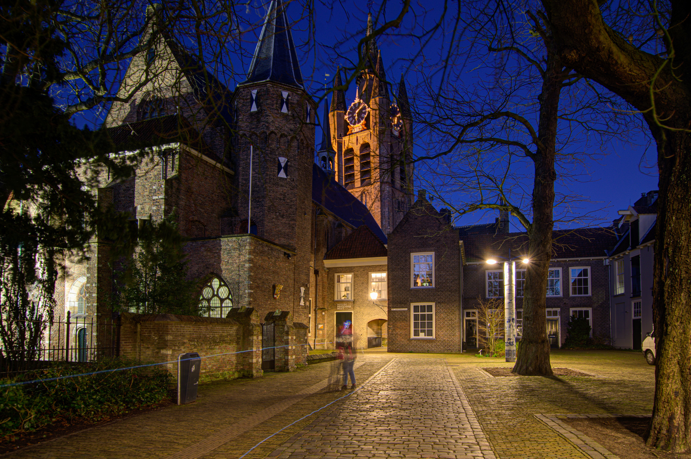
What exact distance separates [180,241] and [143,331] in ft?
15.5

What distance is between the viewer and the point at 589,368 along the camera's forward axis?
16.8 metres

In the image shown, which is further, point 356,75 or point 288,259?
point 288,259

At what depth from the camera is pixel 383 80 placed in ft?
21.3

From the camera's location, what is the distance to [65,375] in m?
8.16

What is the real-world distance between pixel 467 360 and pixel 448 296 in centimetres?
643

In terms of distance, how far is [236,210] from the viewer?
2628 cm

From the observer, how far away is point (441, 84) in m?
5.43

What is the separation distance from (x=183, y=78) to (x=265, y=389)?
18.5m

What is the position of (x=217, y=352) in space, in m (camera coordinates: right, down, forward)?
(-3.30, 3.16, 12.97)

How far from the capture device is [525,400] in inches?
380

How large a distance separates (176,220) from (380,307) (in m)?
15.0

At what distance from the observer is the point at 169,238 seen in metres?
6.75

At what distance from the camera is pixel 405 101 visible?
8281 mm

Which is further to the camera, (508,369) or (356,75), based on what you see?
(508,369)

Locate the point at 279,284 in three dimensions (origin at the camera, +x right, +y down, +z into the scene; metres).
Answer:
(-2.99, 2.52, 22.91)

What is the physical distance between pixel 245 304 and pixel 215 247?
2.75m

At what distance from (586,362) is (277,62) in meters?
20.7

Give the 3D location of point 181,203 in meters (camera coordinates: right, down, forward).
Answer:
(-7.52, -1.20, 23.12)

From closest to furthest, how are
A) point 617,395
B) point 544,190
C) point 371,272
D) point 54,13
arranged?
point 54,13
point 617,395
point 544,190
point 371,272

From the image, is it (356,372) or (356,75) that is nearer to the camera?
(356,75)

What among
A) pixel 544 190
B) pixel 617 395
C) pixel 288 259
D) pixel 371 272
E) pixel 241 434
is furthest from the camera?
pixel 371 272

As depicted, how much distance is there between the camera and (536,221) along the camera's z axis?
14.0 metres
